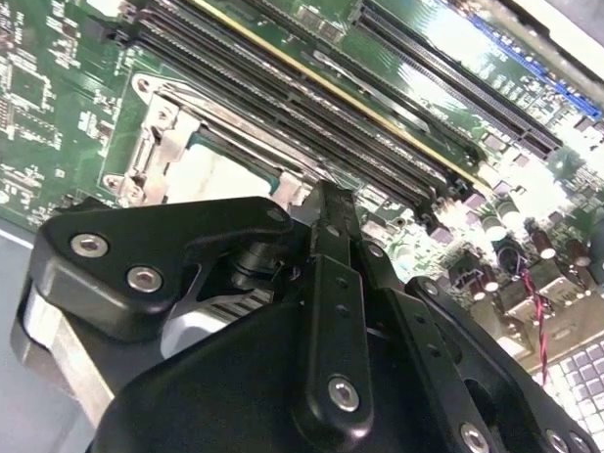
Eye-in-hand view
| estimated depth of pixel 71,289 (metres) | 0.066 |
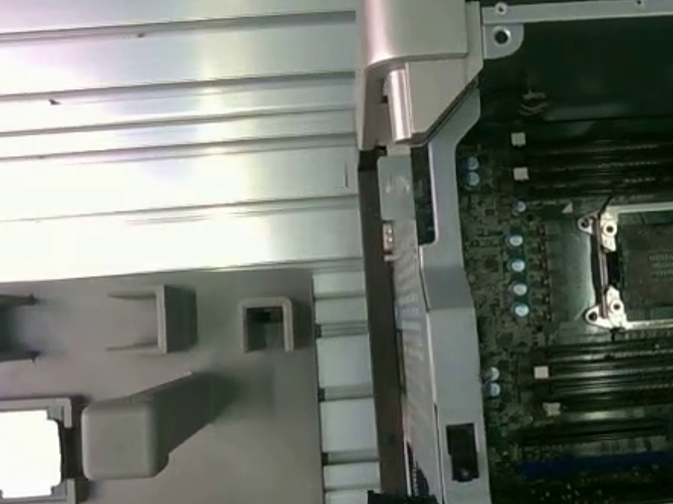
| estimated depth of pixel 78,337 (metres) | 0.370 |
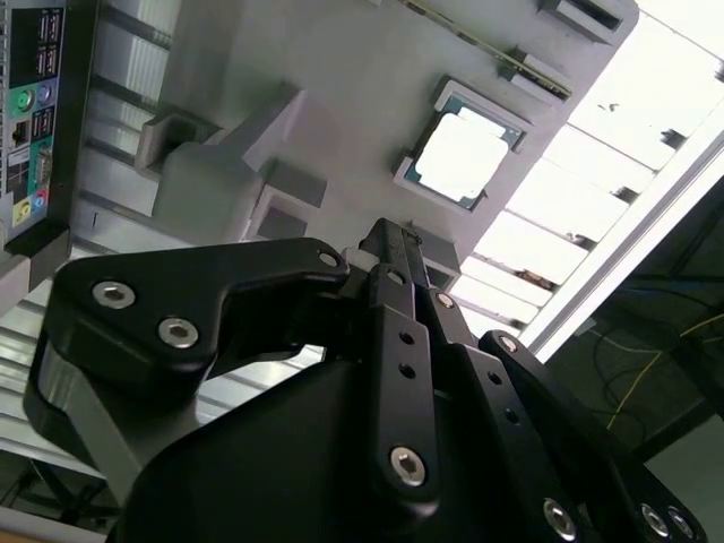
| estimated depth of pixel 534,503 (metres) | 0.065 |
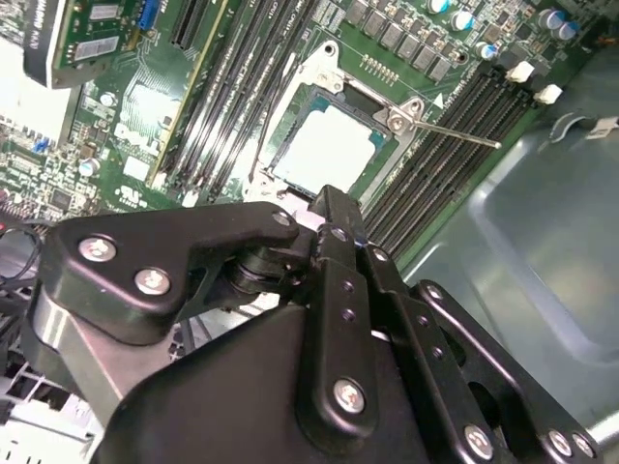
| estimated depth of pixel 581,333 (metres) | 0.146 |
